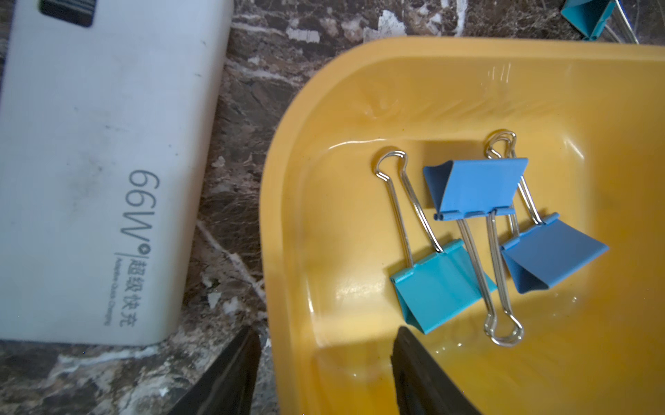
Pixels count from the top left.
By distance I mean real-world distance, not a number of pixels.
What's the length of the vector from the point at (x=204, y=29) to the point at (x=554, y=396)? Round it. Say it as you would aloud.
twenty-five centimetres

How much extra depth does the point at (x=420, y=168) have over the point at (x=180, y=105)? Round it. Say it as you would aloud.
five centimetres

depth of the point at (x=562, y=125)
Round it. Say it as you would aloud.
sixteen centimetres

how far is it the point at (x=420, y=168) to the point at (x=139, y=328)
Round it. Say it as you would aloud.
sixteen centimetres

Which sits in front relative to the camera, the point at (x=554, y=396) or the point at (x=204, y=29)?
the point at (x=204, y=29)

